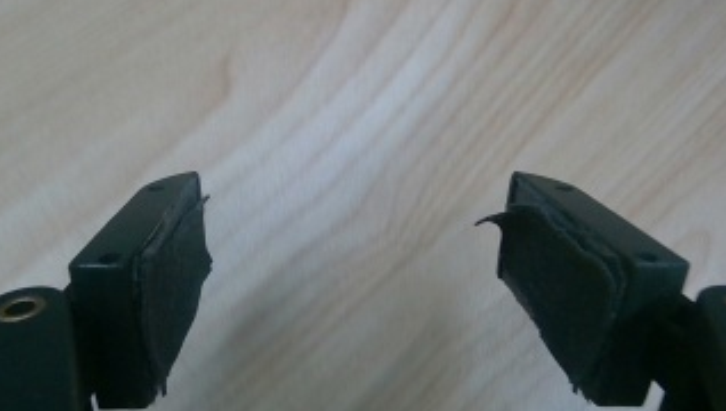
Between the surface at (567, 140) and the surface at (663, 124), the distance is 2.9 cm.
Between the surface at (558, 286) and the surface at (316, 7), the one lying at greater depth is the surface at (316, 7).
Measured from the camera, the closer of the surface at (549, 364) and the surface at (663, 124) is the surface at (549, 364).
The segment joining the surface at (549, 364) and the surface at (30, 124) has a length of 15.3 cm.
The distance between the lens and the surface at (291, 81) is 14.9 cm.
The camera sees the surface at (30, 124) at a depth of 13.6 cm.
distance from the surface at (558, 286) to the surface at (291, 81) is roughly 9.8 cm
